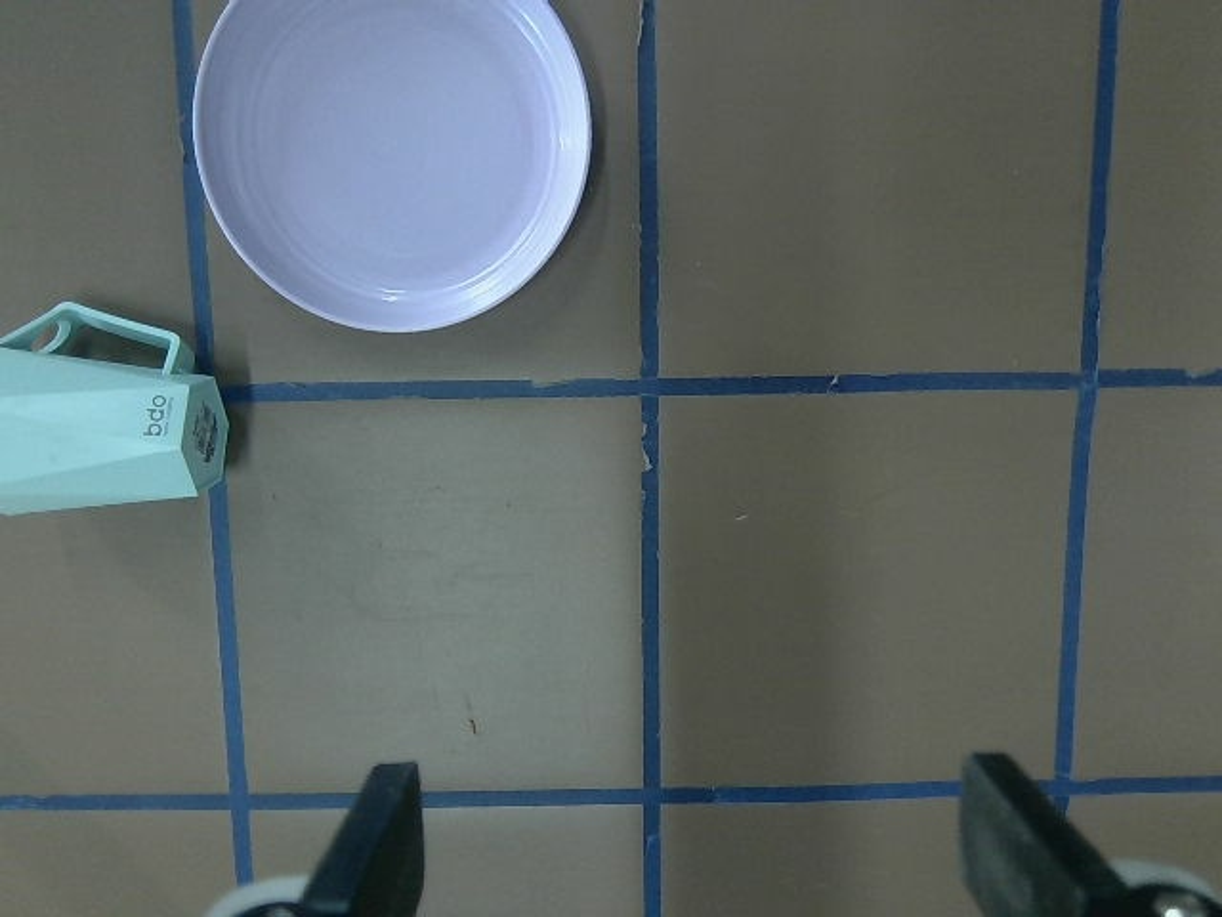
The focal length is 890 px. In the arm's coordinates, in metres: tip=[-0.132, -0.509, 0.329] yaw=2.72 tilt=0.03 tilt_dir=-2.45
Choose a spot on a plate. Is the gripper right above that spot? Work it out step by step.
Plate: pixel (392, 148)
Where the gripper would land: (636, 511)
Offset right in the image ≈ -0.124 m
Offset up in the image ≈ 0.196 m
Image right, in the arm's axes = (cos(yaw), sin(yaw)) = (cos(2.72), sin(2.72)) = (-0.912, 0.409)
Image up, in the arm's axes = (-sin(yaw), cos(yaw)) = (-0.409, -0.912)
Move = offset right × image right + offset up × image up = -0.124 × (-0.912, 0.409) + 0.196 × (-0.409, -0.912) = (0.033, -0.229) m
New position = tip + move = (-0.132, -0.509) + (0.033, -0.229) = (-0.099, -0.738) m
Distance to move = √(0.033² + (-0.229)²) = 0.231 m
Lined up (within 0.02 m)? 0.231 ≥ 0.02, so no
